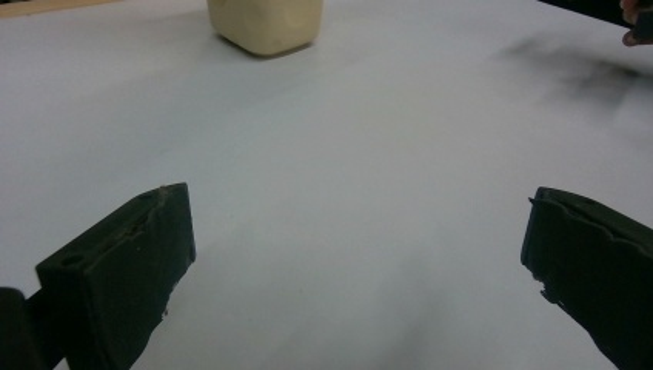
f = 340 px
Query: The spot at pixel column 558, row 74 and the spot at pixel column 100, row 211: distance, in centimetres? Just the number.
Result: 41.4
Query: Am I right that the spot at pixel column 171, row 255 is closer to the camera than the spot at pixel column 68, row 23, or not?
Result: yes
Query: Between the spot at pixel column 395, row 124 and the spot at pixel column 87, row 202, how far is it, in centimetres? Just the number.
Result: 19.6
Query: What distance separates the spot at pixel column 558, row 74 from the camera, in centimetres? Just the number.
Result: 34.2
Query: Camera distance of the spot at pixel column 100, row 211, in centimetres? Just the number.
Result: 16.4
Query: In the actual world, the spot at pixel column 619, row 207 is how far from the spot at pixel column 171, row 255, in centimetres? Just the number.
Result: 26.0
